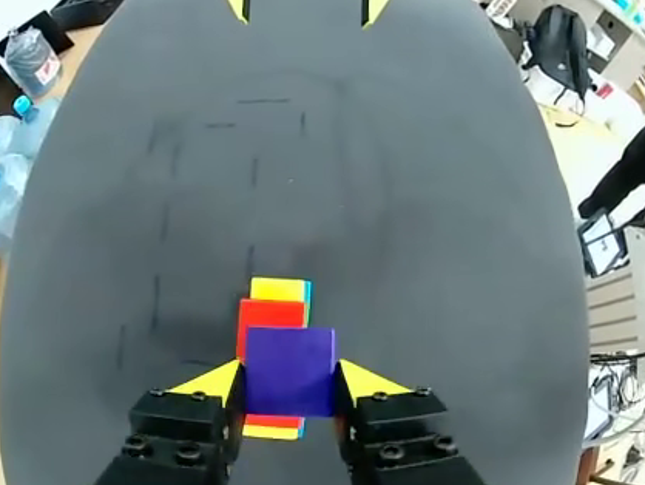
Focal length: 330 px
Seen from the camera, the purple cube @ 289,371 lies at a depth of 108 millimetres.
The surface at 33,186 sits 275 millimetres from the camera.
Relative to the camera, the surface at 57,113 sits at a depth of 311 millimetres.
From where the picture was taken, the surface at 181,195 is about 287 millimetres away.
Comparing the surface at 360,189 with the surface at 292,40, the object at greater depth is the surface at 292,40.
